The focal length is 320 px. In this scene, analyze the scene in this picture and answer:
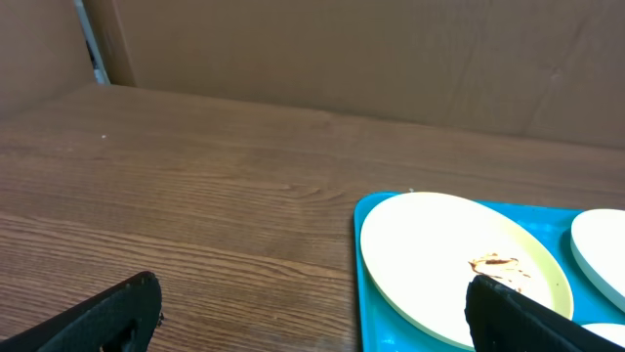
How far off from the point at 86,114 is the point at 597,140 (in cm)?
90.0

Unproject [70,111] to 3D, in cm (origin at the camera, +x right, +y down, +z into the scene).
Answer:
(-41.3, -11.1, 53.4)

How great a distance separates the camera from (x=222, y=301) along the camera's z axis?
26.6 centimetres

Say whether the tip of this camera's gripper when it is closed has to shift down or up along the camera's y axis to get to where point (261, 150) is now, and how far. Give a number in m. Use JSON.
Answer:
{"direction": "up", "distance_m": 0.074}

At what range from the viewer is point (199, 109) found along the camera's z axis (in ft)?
1.904

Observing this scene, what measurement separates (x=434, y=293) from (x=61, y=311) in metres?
0.309

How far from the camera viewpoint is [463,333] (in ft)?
0.816

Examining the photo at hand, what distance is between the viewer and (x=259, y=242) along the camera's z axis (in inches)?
12.72

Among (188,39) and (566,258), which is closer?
(566,258)

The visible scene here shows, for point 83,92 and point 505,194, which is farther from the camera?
point 83,92

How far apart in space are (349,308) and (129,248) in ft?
0.707

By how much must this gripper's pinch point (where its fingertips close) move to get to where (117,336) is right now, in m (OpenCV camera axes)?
(-0.048, 0.006, -0.017)

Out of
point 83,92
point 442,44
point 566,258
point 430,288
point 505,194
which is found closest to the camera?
point 430,288

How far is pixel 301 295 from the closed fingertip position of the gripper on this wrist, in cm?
19.5

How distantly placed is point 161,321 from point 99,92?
54.3 cm

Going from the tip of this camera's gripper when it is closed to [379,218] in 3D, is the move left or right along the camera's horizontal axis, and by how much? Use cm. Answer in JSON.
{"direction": "right", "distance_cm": 7.0}

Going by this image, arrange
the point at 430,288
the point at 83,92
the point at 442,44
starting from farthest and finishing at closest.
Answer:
1. the point at 83,92
2. the point at 442,44
3. the point at 430,288

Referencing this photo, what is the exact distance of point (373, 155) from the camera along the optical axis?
48.5 cm

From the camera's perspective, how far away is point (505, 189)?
438 millimetres

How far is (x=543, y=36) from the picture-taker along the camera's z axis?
488 mm

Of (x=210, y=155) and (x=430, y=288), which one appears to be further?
(x=210, y=155)

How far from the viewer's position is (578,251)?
314mm

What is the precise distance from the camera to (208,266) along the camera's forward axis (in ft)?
0.965

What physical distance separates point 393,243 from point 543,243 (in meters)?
0.179

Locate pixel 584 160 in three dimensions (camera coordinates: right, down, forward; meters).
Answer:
(0.453, -0.027, 0.524)

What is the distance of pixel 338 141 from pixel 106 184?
0.327 m

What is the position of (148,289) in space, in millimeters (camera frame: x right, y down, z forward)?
(-47, 32, 89)
